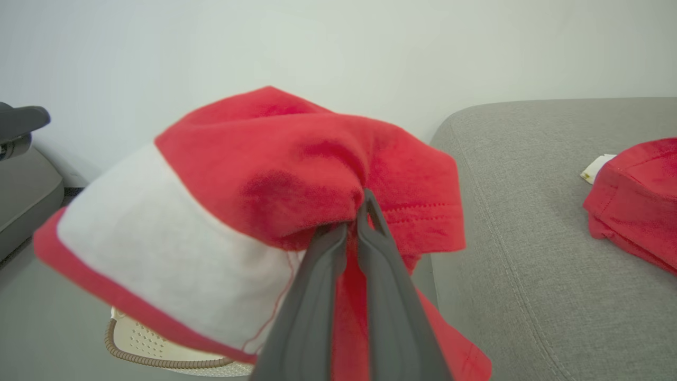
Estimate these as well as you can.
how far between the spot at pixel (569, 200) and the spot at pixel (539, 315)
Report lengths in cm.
12.7 cm
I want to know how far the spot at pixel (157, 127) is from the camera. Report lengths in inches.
28.4 in
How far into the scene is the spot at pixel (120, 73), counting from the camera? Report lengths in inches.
24.5 in
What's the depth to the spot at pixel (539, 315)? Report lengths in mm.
209 mm
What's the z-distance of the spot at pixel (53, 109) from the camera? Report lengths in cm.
72.5 cm
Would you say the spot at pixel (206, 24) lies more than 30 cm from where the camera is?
yes
